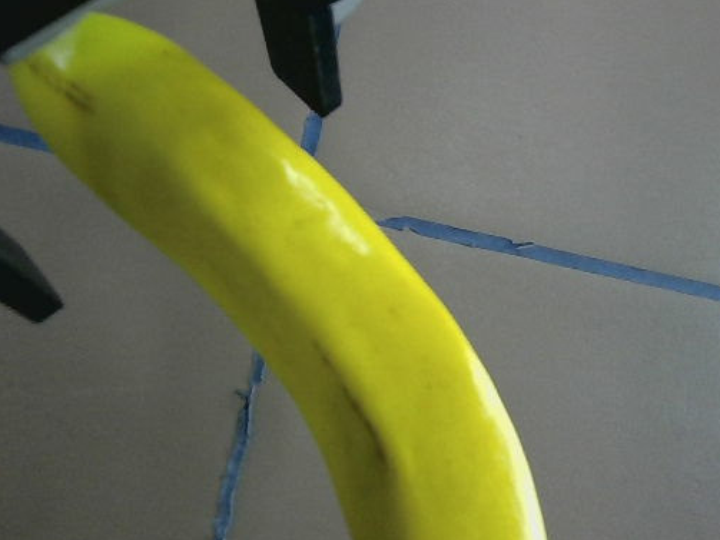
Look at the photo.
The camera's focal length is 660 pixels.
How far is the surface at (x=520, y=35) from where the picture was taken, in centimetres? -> Around 44.5 centimetres.
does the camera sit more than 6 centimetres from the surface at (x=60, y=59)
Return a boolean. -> True
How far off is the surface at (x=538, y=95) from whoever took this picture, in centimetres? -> Around 42.6 centimetres.
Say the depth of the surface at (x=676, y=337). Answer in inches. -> Around 14.6 inches.
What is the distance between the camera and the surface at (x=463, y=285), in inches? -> Around 14.2 inches.
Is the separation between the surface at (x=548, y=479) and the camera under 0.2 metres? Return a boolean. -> False
